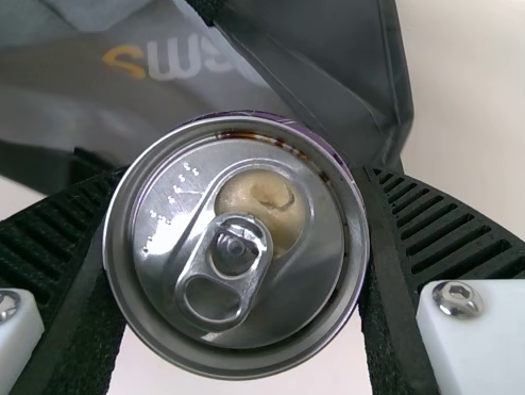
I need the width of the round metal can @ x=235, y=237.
The round metal can @ x=235, y=237: about 5.3 centimeters.
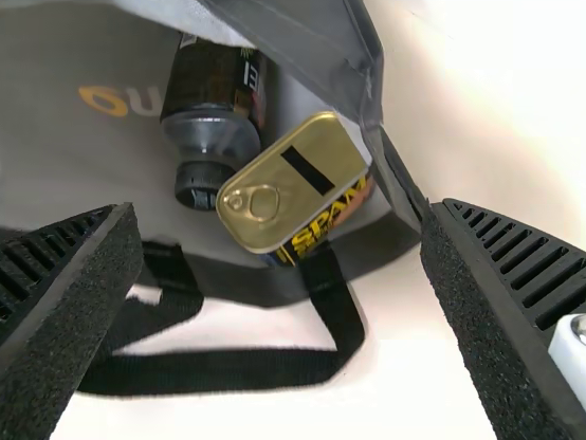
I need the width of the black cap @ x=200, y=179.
The black cap @ x=200, y=179: about 3.0 centimeters.
